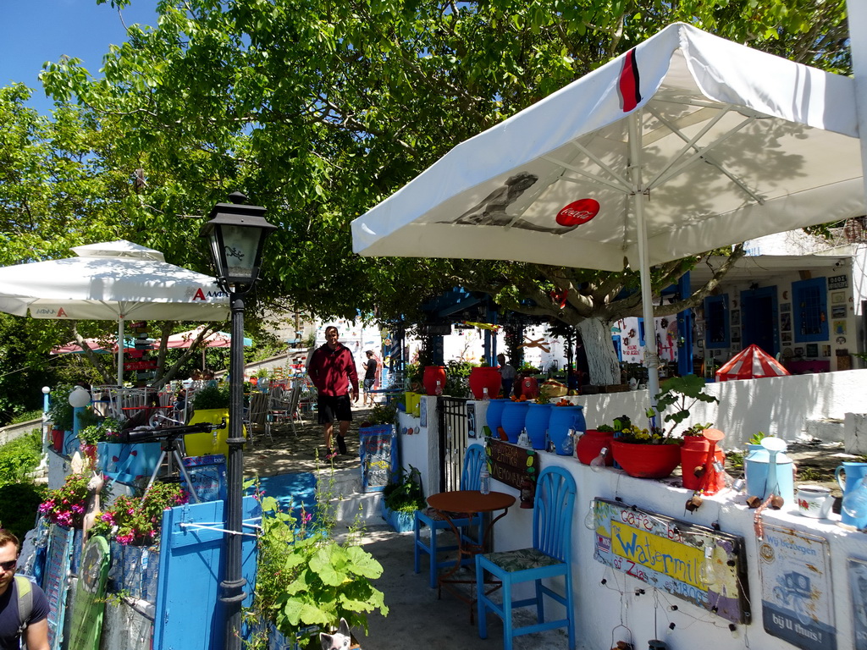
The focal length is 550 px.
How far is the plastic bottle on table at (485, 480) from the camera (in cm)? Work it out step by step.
Edge pixels: (485, 462), (485, 494)
Physical size ≈ 26.0 cm
Apparent size = 494 - 462 = 32 px
Depth = focal length × physical size / apparent size = 550 × 26.0 / 32 = 446.9 cm
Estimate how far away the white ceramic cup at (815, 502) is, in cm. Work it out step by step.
Edge pixels: (796, 501), (833, 501)
Physical size ≈ 15.0 cm
Apparent size = 833 - 796 = 37 px
Depth = focal length × physical size / apparent size = 550 × 15.0 / 37 = 223.0 cm
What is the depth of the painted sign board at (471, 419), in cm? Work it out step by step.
Edge pixels: (470, 400), (472, 438)
Physical size ≈ 34.9 cm
Apparent size = √((472 - 470)² + (438 - 400)²) = 38 px
Depth = focal length × physical size / apparent size = 550 × 34.9 / 38 = 505.1 cm
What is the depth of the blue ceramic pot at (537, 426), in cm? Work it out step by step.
Edge pixels: (540, 403), (534, 449)
Physical size ≈ 33.7 cm
Apparent size = √((540 - 534)² + (449 - 403)²) = 46 px
Depth = focal length × physical size / apparent size = 550 × 33.7 / 46 = 402.9 cm
